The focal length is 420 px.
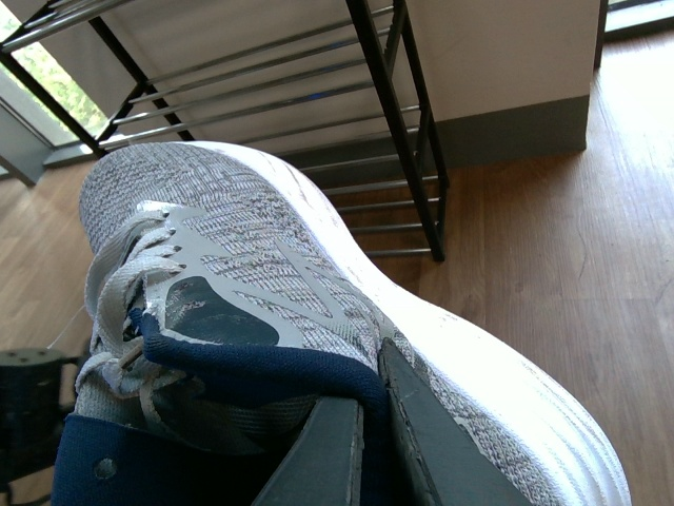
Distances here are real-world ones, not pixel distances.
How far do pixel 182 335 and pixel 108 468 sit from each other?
4.9cm

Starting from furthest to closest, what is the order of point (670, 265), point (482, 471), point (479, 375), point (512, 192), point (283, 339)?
point (512, 192), point (670, 265), point (479, 375), point (283, 339), point (482, 471)

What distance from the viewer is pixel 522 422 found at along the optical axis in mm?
109

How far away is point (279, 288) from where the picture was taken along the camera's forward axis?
0.101m

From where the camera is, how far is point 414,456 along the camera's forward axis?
0.216ft

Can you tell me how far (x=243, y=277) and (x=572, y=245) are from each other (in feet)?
2.230

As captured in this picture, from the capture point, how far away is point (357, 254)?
0.162 metres

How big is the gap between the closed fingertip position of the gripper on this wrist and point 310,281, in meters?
0.023

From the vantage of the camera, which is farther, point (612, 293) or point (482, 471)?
point (612, 293)

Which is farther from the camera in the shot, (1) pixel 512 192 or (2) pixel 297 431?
(1) pixel 512 192

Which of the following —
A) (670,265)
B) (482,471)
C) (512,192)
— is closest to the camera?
(482,471)

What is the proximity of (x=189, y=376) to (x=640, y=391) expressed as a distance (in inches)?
23.83

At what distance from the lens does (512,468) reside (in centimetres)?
10.1

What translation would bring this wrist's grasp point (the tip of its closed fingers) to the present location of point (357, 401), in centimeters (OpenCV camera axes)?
(-0.4, 0.2, -2.7)

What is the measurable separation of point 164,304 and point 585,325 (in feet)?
2.056

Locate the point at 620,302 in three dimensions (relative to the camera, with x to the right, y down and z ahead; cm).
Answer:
(39.8, 6.2, 58.4)

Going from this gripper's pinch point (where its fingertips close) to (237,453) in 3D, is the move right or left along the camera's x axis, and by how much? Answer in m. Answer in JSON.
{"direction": "left", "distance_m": 0.031}

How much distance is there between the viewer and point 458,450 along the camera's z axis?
64 mm

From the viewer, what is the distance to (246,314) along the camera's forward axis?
0.090 m

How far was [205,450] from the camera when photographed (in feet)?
0.335

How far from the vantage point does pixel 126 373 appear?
0.103 metres

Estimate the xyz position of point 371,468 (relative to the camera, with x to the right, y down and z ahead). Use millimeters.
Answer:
(6, 37, 73)

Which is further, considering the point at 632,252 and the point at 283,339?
the point at 632,252

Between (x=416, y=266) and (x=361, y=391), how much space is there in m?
0.682

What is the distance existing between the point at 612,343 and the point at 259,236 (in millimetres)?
595

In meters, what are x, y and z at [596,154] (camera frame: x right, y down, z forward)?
(0.460, -0.184, 0.737)

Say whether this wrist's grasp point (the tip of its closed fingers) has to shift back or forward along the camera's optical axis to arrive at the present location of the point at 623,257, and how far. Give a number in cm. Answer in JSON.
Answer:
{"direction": "forward", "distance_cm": 51.7}
